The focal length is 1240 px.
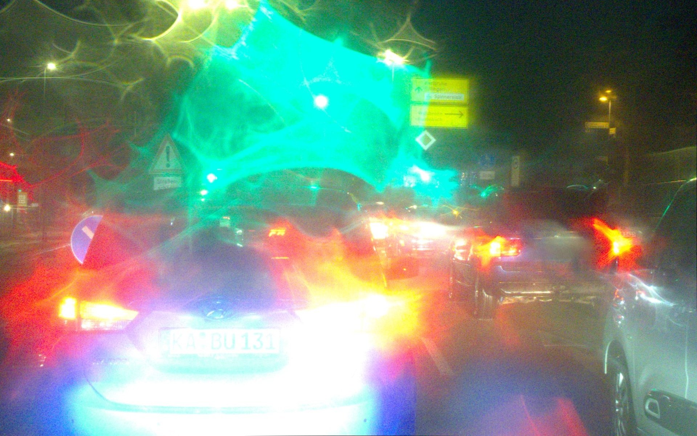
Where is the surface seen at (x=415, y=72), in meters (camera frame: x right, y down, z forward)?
(2.70, -5.45, 48.29)

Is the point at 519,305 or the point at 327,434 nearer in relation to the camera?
the point at 327,434

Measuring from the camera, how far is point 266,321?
530 cm

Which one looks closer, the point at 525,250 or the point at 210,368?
the point at 210,368

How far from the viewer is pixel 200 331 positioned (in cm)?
528

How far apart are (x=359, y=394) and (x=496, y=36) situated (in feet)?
144

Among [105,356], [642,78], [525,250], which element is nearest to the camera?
[105,356]

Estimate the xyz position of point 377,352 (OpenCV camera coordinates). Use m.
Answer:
(0.13, 0.59, 5.33)

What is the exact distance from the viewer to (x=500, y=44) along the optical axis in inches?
1890

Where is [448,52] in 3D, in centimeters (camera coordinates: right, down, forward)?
(398, -617, 4815)

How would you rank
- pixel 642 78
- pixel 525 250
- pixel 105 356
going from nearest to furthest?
pixel 105 356 → pixel 525 250 → pixel 642 78

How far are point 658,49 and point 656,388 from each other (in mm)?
41317

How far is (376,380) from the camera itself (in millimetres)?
5312

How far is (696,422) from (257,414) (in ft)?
6.67

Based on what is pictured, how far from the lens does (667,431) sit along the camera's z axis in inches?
257

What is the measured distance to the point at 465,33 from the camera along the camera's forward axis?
158 feet

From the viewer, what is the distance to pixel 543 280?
1512cm

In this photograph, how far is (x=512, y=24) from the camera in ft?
157

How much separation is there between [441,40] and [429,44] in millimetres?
478

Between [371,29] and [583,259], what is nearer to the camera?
[583,259]

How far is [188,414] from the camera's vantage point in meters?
5.25

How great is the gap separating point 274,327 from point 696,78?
33.3m

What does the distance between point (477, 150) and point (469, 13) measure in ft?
17.3
